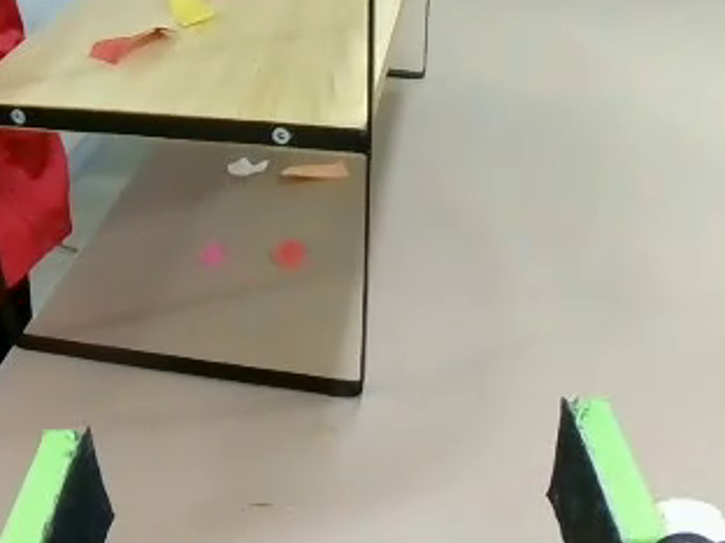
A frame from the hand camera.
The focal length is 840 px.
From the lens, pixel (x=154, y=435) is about 16.5 inches away.
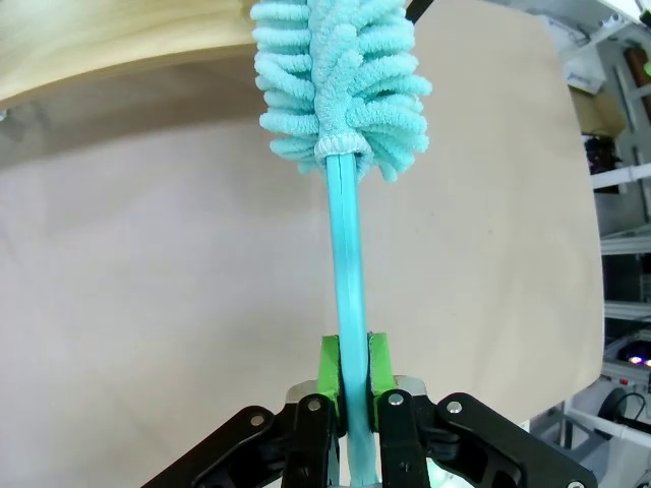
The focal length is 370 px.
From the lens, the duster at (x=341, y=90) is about 4.4 inches away.
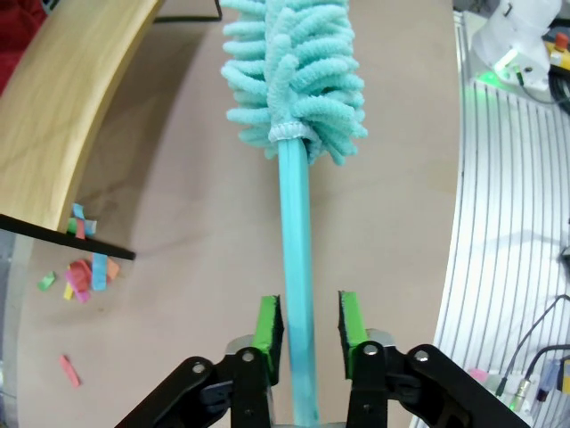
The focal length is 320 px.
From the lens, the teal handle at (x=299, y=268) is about 5.1 inches away.
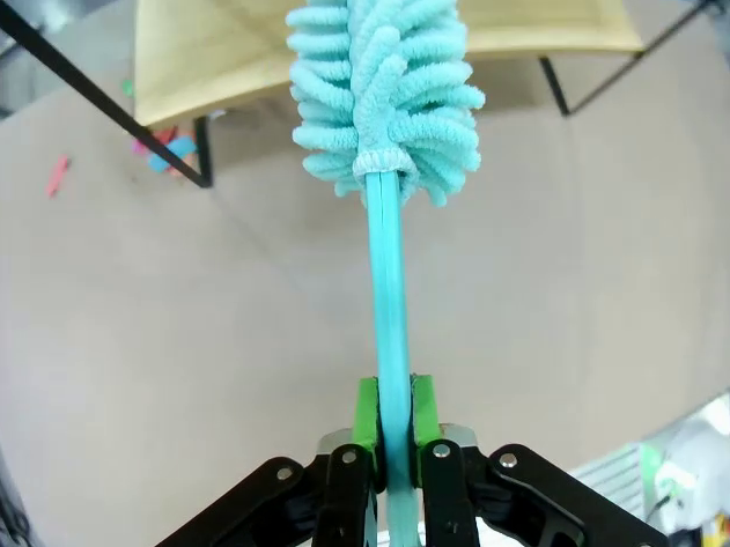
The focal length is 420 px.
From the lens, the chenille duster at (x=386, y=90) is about 4.4 inches away.
